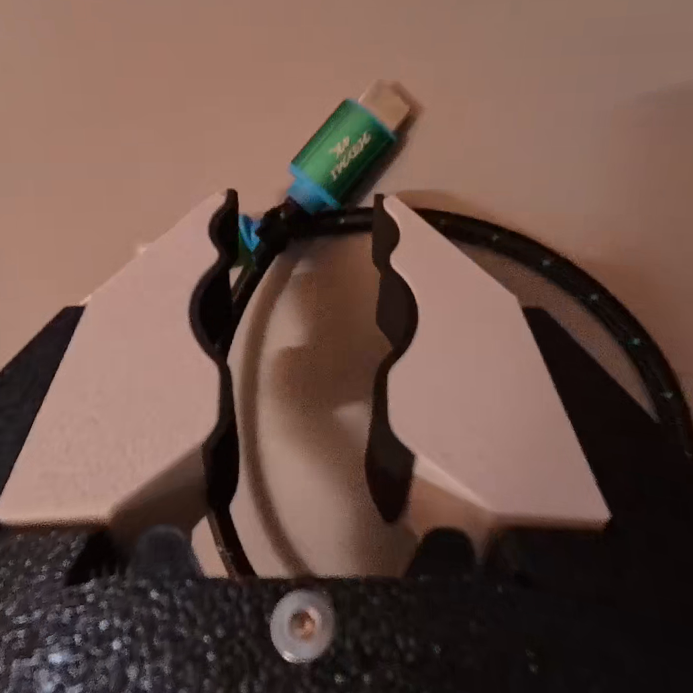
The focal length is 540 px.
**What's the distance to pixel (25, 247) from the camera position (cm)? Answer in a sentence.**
The z-distance from the camera to pixel (25, 247) is 19.5 cm.

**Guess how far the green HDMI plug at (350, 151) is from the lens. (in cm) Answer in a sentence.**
In this image, the depth of the green HDMI plug at (350, 151) is roughly 14.6 cm.

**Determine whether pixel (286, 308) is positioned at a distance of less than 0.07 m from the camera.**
no

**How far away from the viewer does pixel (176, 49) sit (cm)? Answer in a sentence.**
Pixel (176, 49) has a depth from the camera of 17.2 cm.

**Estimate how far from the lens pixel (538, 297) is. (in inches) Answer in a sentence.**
The estimated depth of pixel (538, 297) from the camera is 6.0 in.

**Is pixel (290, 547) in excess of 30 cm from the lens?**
no

